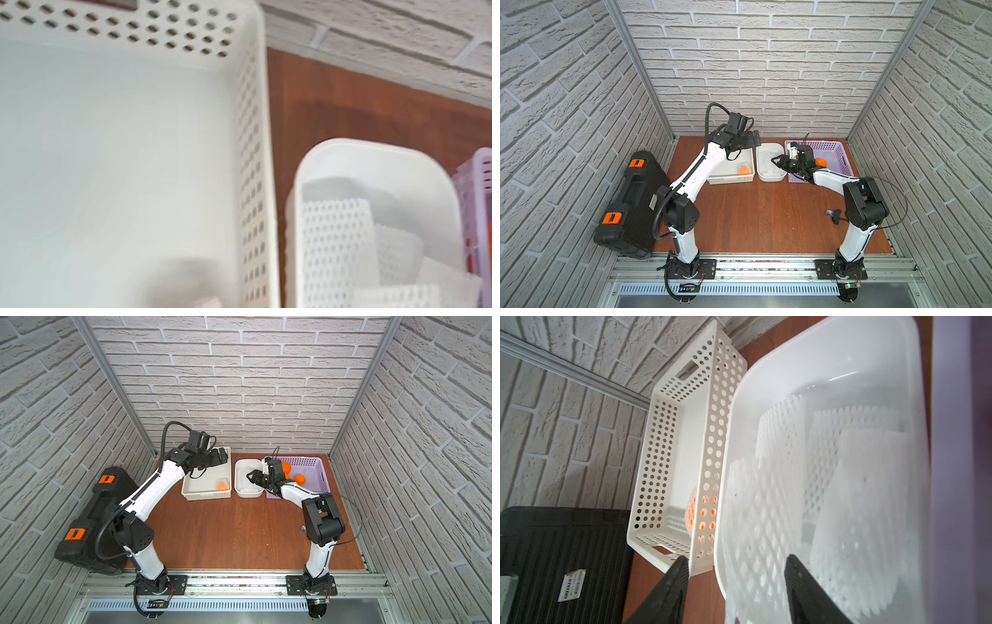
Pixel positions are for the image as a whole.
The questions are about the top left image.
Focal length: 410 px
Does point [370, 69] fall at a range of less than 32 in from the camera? yes
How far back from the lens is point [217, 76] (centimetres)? ~42.7 cm
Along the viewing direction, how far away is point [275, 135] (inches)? ~16.7 in
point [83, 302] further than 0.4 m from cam no
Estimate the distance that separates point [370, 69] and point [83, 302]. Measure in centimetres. ~37.8 cm
